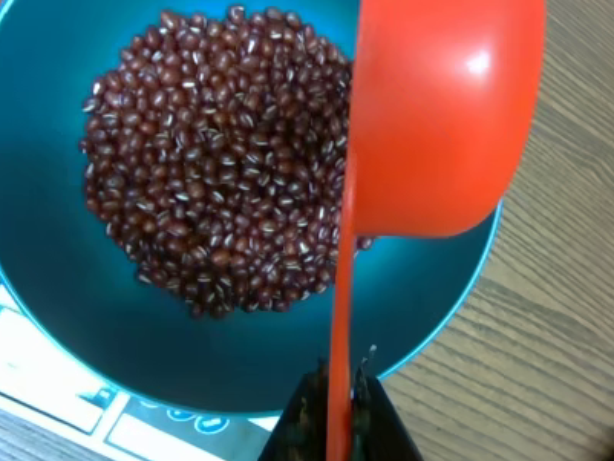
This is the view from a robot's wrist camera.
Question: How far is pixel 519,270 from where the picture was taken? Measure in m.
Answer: 0.281 metres, roughly.

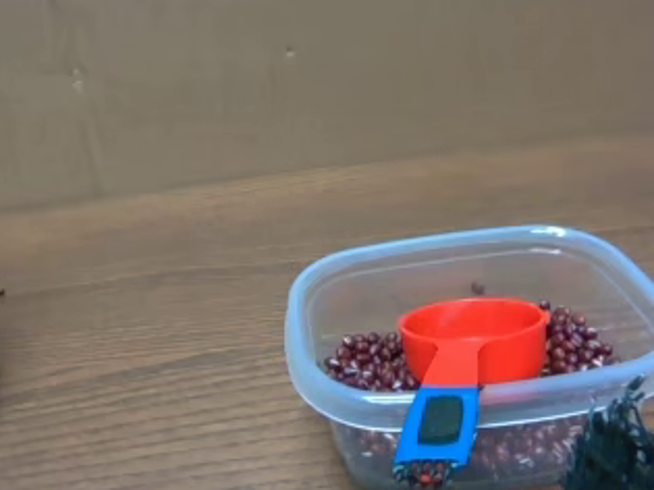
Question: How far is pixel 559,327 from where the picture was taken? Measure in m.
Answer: 0.345 metres, roughly.

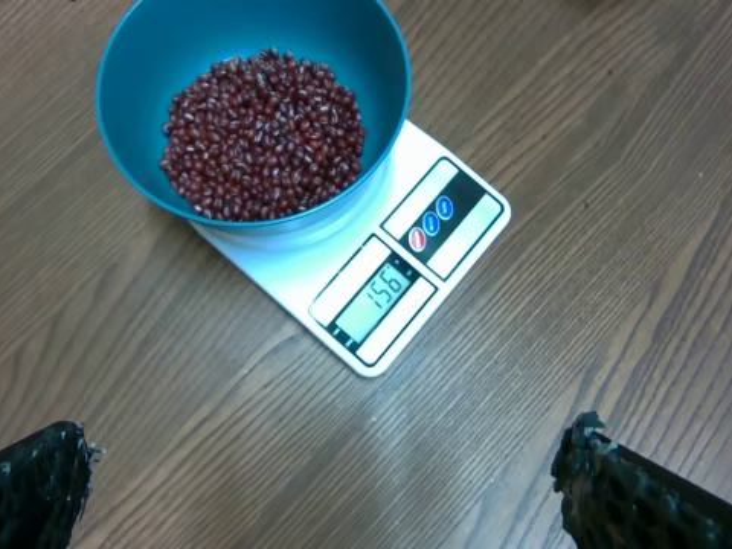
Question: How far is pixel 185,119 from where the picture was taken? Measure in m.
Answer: 0.300 metres, roughly.

